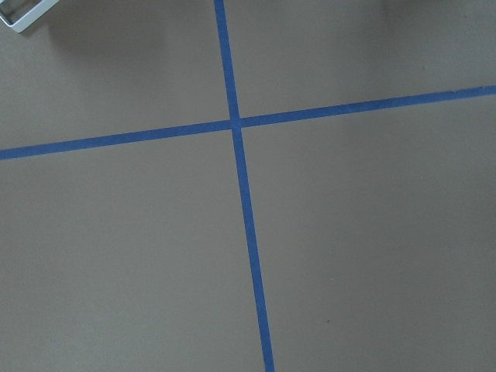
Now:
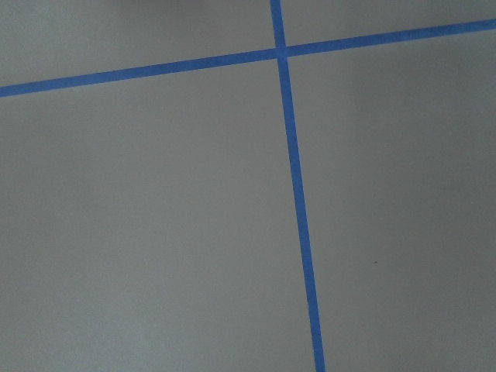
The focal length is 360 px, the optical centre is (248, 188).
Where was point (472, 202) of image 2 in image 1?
[416, 261]
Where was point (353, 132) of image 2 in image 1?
[304, 197]
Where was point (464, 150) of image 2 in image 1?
[406, 212]
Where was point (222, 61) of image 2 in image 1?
[180, 131]
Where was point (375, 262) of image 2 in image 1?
[328, 319]
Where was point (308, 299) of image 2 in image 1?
[265, 357]
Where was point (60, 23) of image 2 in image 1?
[25, 95]
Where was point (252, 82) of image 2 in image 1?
[208, 151]
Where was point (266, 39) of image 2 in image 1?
[222, 112]
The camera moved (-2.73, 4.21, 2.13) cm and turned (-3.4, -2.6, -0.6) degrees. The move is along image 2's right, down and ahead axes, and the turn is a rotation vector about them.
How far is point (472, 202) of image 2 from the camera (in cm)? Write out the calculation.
Same point in image 1: (416, 261)
Lens distortion: small
Corrected for the turn = (416, 261) rotated by (3.4, 2.6, 0.6) degrees = (434, 242)
Disparity in y = 242 − 202 = 40 px
Pixels from centre = 242 − 188 = 54 px
Depth = (focal length × move down − pixels from centre × move ahead) / disparity = (360 × 4.21 − 54 × 2.13) / 40 = (1515.6 − 115.02) / 40 = 1400.58 / 40 = 35.0 cm
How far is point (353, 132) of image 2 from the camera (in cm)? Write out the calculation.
Same point in image 1: (304, 197)
Lens distortion: small
Corrected for the turn = (304, 197) rotated by (3.4, 2.6, 0.6) degrees = (321, 176)
Disparity in y = 176 − 132 = 44 px
Pixels from centre = 176 − 188 = -12 px
Depth = (focal length × move down − pixels from centre × move ahead) / disparity = (360 × 4.21 − (-12) × 2.13) / 44 = (1515.6 − (-25.56)) / 44 = 1541.16 / 44 = 35.0 cm
